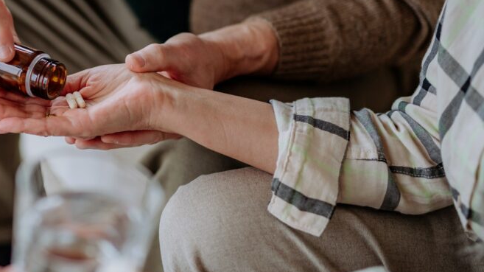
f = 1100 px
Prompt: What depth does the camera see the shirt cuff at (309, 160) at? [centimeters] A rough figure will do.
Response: 90cm.

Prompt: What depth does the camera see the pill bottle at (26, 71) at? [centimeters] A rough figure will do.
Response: 94cm.

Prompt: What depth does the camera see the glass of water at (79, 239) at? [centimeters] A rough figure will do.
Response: 72cm.

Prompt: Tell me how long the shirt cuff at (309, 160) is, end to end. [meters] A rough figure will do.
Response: 0.11m.

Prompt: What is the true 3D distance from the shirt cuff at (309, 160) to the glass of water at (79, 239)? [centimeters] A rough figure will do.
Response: 26cm.

